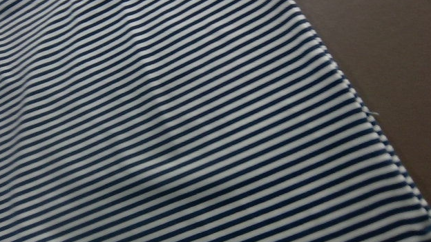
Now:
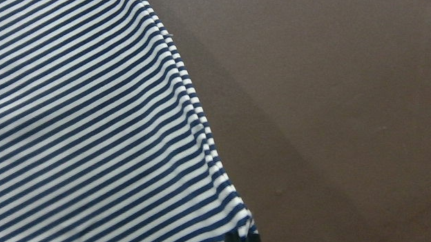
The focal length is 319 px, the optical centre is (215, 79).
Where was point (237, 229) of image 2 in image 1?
out of view
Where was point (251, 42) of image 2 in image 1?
out of view
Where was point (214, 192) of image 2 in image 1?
out of view
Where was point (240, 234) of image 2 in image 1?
out of view
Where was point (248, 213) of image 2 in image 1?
out of view
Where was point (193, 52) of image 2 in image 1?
[398, 136]
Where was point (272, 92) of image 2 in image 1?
out of view
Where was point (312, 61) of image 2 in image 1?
out of view
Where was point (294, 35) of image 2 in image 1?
out of view
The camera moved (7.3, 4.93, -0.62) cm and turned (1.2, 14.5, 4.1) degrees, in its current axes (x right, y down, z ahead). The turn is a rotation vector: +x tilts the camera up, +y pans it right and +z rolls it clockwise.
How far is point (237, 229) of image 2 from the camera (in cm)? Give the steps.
Same point in image 1: out of view, so can't triangulate
Depth ≈ 16.8 cm
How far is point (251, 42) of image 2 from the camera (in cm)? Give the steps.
Same point in image 1: out of view, so can't triangulate
Depth ≈ 21.2 cm
